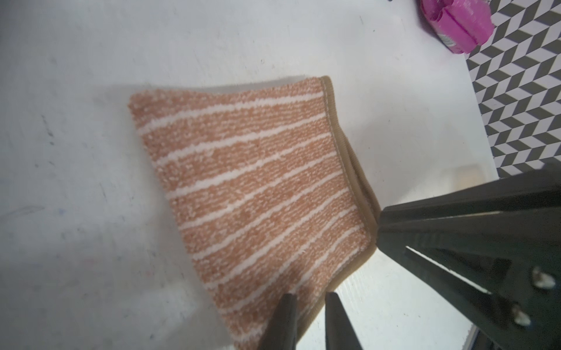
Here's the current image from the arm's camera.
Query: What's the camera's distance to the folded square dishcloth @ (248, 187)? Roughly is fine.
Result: 108 mm
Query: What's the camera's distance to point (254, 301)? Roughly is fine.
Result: 105 mm
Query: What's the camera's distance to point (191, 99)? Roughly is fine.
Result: 97 mm
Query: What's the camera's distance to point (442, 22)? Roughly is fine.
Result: 289 mm
